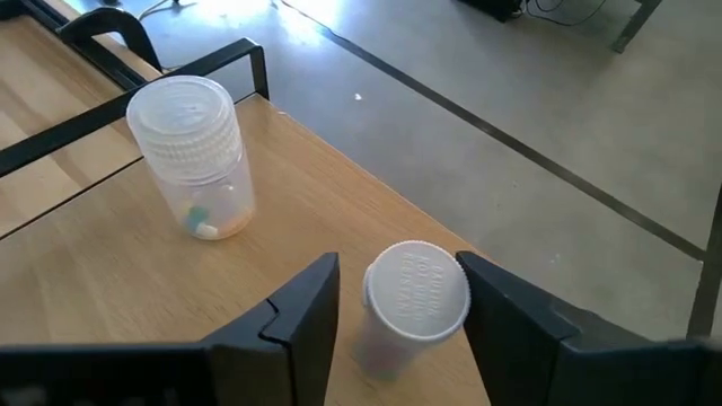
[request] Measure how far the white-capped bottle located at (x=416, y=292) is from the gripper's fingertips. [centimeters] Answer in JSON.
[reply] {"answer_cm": 1.9}
